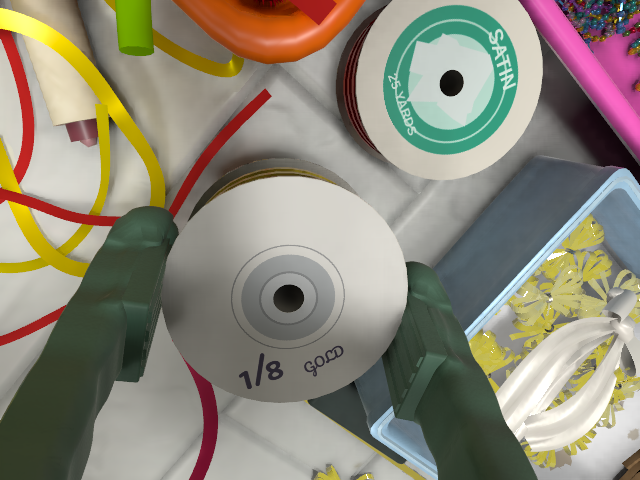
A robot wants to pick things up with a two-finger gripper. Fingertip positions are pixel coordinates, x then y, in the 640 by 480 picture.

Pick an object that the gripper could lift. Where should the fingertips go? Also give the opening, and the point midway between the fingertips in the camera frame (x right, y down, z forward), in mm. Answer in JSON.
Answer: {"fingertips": [[179, 130], [239, 176]], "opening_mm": 27, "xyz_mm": [-41, -32, 170]}

